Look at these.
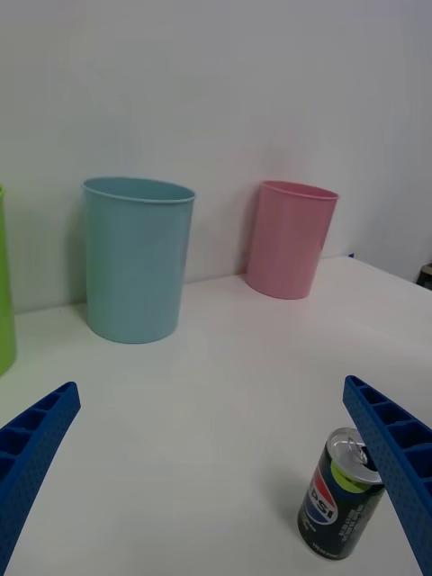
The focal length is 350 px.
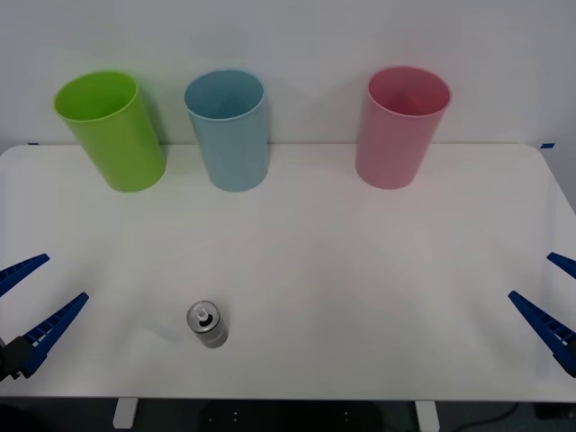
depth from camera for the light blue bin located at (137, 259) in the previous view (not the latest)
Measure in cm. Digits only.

48.7

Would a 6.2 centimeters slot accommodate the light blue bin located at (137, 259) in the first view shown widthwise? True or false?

false

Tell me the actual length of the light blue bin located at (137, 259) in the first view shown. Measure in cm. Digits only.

26.7

